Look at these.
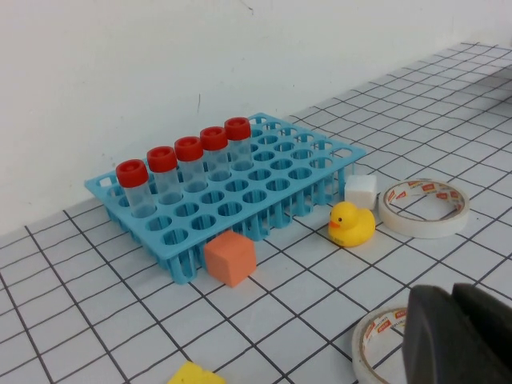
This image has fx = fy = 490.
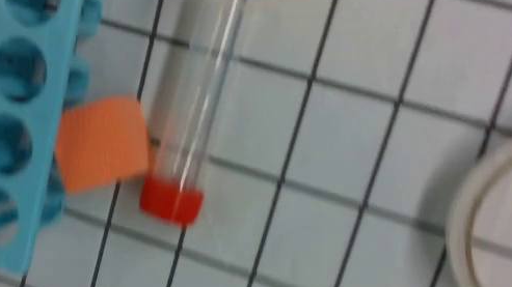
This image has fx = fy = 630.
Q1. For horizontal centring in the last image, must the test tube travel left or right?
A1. right

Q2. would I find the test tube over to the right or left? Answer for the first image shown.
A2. left

